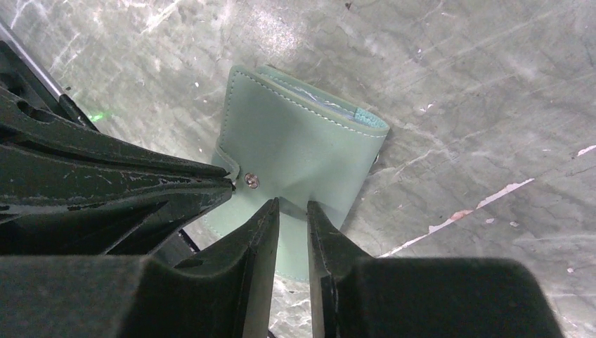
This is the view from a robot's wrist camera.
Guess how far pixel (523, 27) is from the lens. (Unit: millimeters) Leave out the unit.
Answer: 107
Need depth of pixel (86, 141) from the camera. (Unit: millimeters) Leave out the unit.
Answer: 99
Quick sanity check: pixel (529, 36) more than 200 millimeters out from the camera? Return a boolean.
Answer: false
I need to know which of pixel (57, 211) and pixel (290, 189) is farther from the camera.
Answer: pixel (290, 189)
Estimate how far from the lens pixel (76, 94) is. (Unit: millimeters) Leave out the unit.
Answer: 255
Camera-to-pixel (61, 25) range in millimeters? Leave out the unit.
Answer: 230
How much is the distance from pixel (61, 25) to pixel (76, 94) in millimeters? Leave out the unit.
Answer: 53
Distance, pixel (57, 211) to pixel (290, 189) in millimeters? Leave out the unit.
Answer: 92
